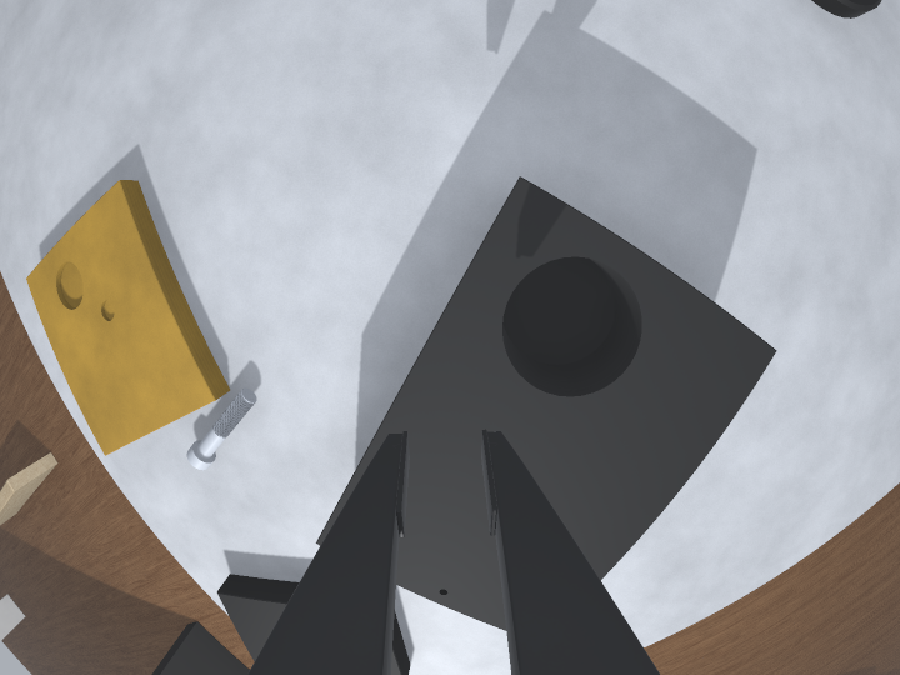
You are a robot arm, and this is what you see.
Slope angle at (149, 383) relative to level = 0°
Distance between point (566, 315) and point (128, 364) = 27.4 cm
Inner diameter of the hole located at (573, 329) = 5.5 cm
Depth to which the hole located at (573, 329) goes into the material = 4.3 cm
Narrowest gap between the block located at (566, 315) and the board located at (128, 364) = 9.5 cm
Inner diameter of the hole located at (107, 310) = 1.4 cm
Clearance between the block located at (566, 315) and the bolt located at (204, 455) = 7.3 cm
